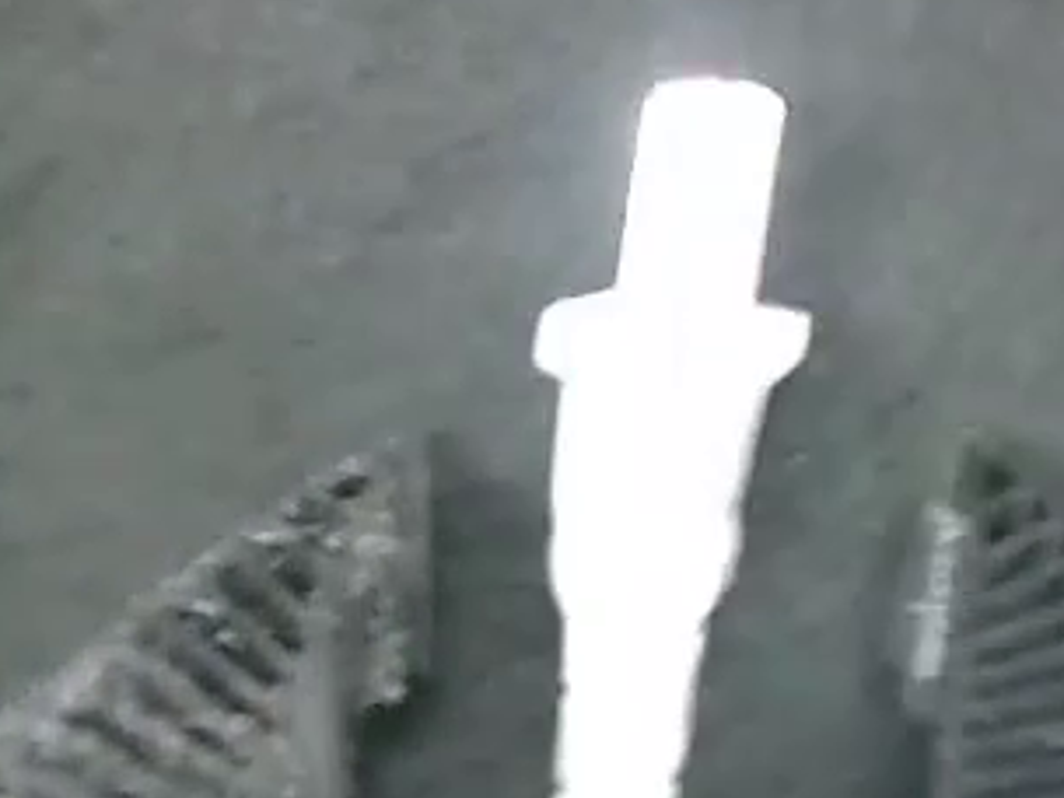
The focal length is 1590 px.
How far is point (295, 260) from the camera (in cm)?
12.1
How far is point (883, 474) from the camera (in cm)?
12.5
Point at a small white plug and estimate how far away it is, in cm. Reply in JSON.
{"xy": [659, 435], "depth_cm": 11.2}
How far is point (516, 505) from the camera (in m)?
0.12
